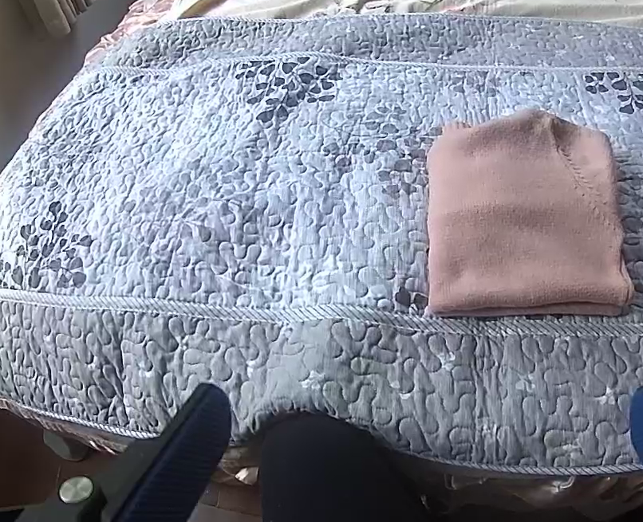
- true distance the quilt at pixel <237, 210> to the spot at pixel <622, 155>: 531 mm
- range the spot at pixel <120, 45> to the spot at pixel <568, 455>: 1066 mm
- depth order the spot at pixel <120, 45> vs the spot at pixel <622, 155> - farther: The spot at pixel <120, 45>
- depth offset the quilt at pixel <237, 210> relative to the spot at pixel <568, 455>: 209 mm
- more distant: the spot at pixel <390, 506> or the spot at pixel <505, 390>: The spot at pixel <505, 390>
